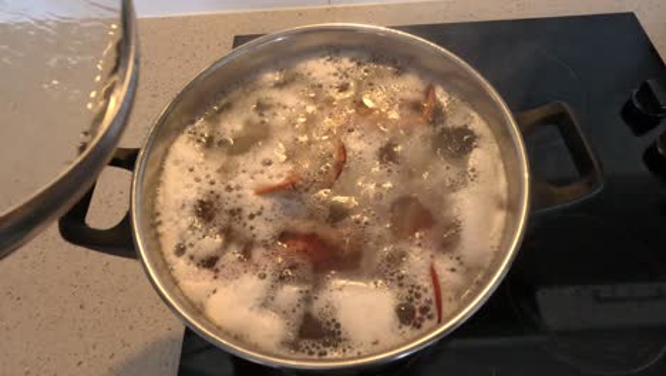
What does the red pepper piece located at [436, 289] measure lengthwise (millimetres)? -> 46 millimeters
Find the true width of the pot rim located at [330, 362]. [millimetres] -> 261 millimeters
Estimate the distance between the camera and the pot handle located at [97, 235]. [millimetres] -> 580 millimeters
